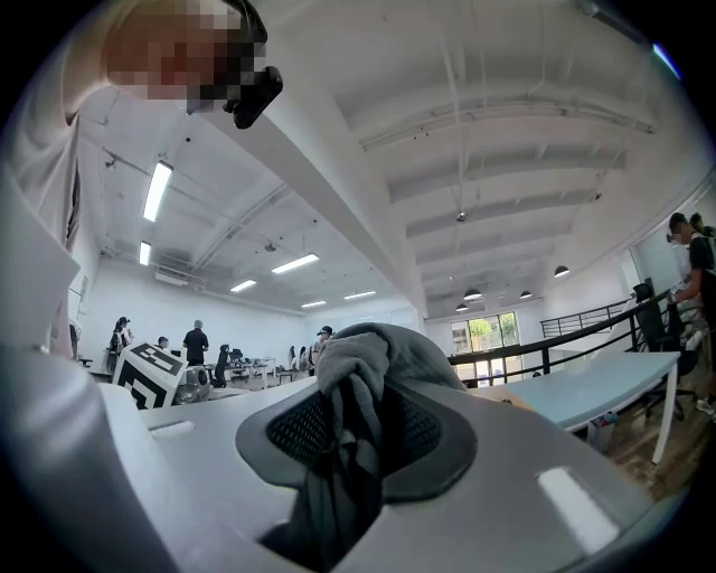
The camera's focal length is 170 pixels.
| less depth (pixel (292,309) vs pixel (379,246)) | pixel (379,246) |
| less depth (pixel (397,134) vs pixel (432,218)) | pixel (397,134) |
| less depth (pixel (238,163) vs pixel (321,312)) | pixel (238,163) |
| pixel (426,247) camera depth (m) | 4.73 |
| pixel (321,312) distance from pixel (238,163) (m) | 6.07 |
